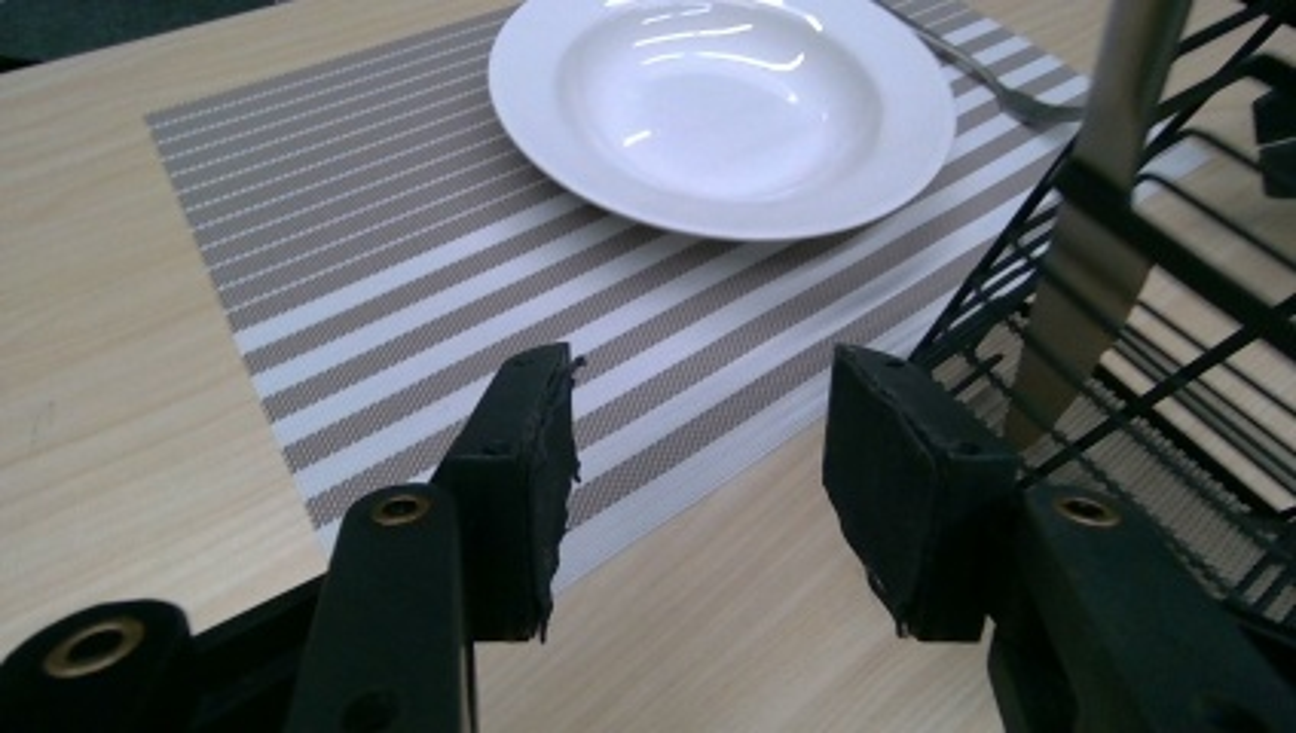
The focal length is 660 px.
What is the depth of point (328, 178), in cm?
29.5
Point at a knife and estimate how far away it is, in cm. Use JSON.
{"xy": [1095, 267], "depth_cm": 13.6}
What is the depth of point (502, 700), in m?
0.188
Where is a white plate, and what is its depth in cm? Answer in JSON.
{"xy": [741, 117], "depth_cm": 32.5}
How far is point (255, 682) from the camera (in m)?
0.060
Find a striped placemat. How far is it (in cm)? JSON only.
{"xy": [408, 258], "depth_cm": 27.2}
